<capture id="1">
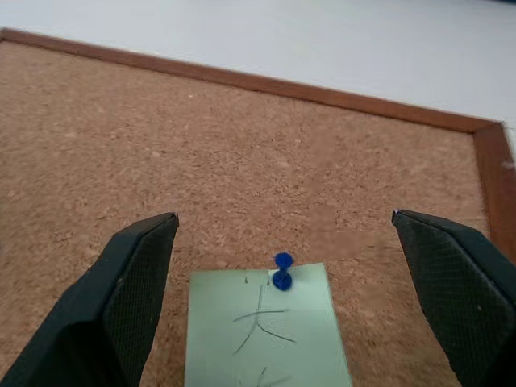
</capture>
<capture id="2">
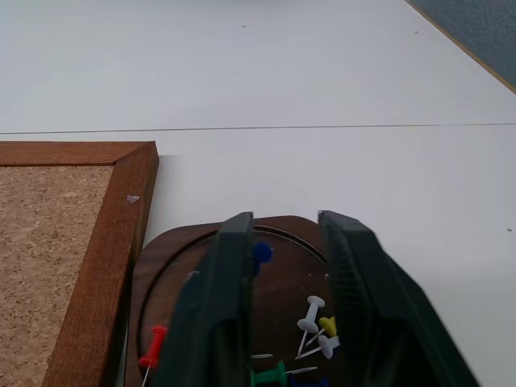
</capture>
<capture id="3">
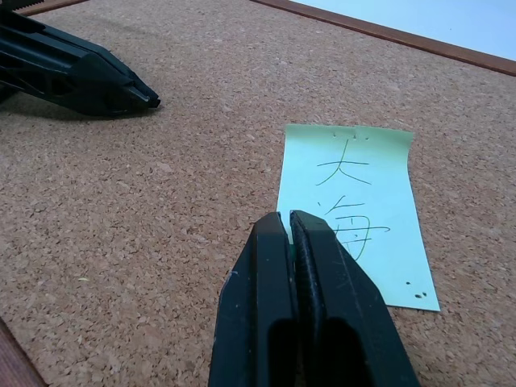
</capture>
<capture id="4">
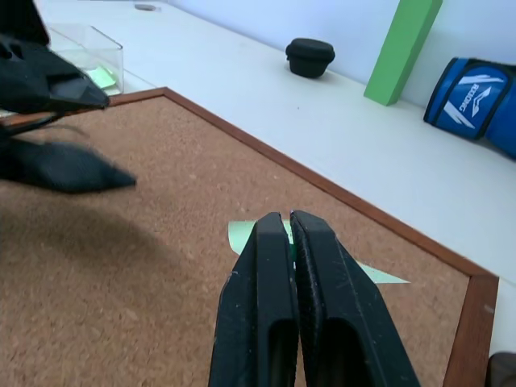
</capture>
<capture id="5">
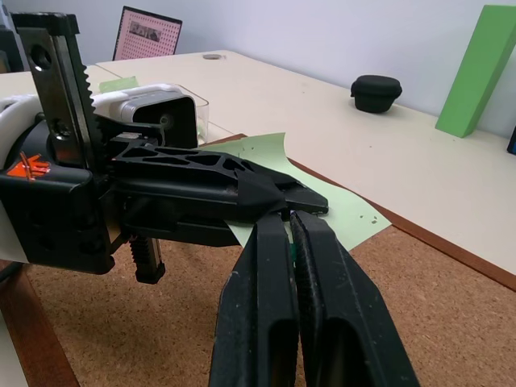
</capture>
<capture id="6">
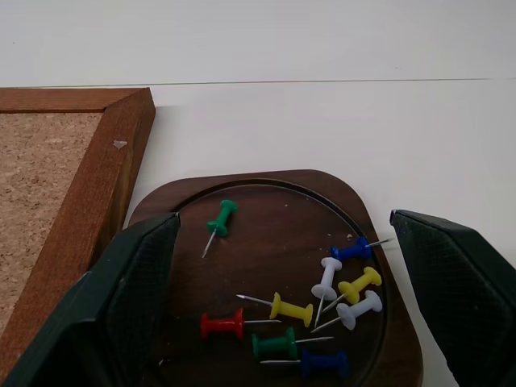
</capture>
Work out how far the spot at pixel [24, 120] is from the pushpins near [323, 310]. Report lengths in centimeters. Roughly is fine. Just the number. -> 16
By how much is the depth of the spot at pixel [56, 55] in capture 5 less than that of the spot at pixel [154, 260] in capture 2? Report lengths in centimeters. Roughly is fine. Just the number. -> 5
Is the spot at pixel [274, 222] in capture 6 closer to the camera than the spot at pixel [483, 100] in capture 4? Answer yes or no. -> Yes.
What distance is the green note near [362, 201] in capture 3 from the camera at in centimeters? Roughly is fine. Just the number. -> 12
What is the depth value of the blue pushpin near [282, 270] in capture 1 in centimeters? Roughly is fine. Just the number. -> 11
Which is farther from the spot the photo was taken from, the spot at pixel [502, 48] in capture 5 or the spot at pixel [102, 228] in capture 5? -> spot at pixel [502, 48] in capture 5
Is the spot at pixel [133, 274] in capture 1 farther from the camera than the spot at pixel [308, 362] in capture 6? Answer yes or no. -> No.
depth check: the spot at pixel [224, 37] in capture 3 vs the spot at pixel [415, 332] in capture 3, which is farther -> spot at pixel [224, 37] in capture 3
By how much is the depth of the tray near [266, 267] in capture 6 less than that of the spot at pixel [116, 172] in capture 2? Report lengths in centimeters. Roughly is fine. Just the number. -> 4
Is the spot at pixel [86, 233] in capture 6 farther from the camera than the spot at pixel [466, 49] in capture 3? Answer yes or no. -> No.
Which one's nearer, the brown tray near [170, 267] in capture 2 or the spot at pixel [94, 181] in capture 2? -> brown tray near [170, 267] in capture 2
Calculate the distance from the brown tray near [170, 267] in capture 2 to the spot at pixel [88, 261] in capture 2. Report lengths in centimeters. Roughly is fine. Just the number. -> 3
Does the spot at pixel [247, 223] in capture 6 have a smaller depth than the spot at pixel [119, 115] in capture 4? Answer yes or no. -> Yes.
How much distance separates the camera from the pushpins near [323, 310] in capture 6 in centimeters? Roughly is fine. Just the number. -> 11
